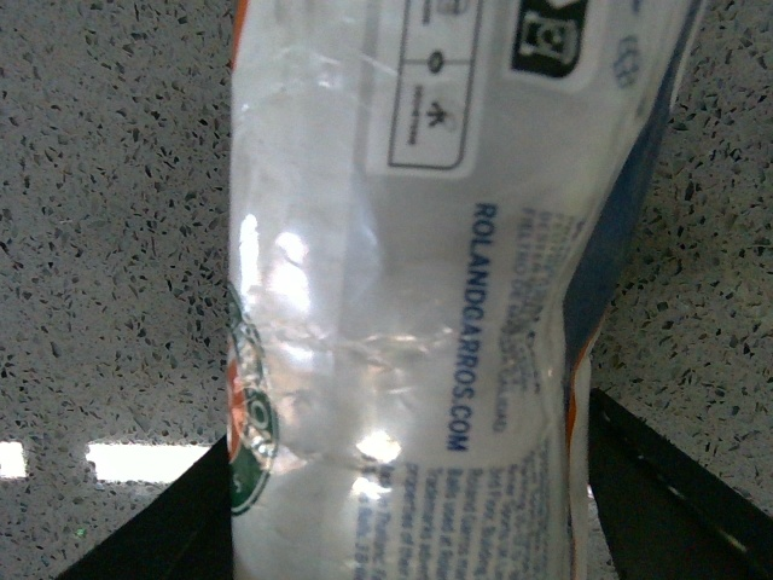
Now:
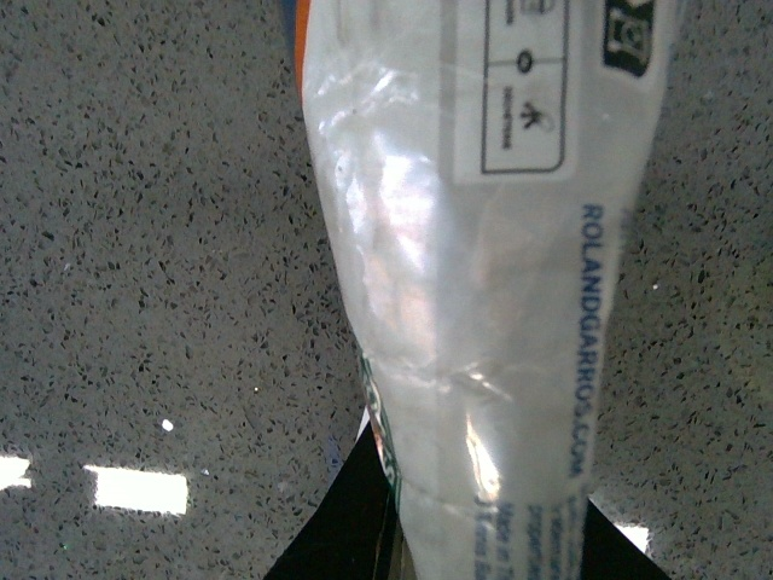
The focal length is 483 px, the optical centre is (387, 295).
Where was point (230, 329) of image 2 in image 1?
[97, 317]
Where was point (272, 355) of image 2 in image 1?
[152, 345]
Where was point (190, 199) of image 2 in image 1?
[19, 159]
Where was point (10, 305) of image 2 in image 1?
out of view
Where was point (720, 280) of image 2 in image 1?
[715, 194]
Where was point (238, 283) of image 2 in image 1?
[97, 259]
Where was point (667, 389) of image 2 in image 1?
[650, 344]
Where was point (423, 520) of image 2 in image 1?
moved
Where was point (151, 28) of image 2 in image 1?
out of view
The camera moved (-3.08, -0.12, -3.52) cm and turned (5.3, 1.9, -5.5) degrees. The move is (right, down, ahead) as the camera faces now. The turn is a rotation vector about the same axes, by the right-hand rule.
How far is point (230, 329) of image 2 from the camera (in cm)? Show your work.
In image 1: (97, 317)
Lens distortion: small
Without the rotation = (97, 317) rotated by (-5.3, -1.9, 5.5) degrees = (70, 333)
Shift in x = 70 - 230 = -160 px
Pixels from centre = 70 - 387 = -317 px
Depth = (focal length * move right - pixels from centre * move ahead) / shift = (483 * (-3.08) - (-317) * (-3.52)) / (-160) = (-1487.64 - 1115.84) / (-160) = -2603.48 / (-160) = 16.3 cm
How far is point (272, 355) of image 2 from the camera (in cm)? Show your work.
In image 1: (152, 345)
Lens distortion: small
Without the rotation = (152, 345) rotated by (-5.3, -1.9, 5.5) degrees = (123, 368)
Shift in x = 123 - 272 = -149 px
Pixels from centre = 123 - 387 = -264 px
Depth = (focal length * move right - pixels from centre * move ahead) / shift = (483 * (-3.08) - (-264) * (-3.52)) / (-149) = (-1487.64 - 929.28) / (-149) = -2416.92 / (-149) = 16.2 cm
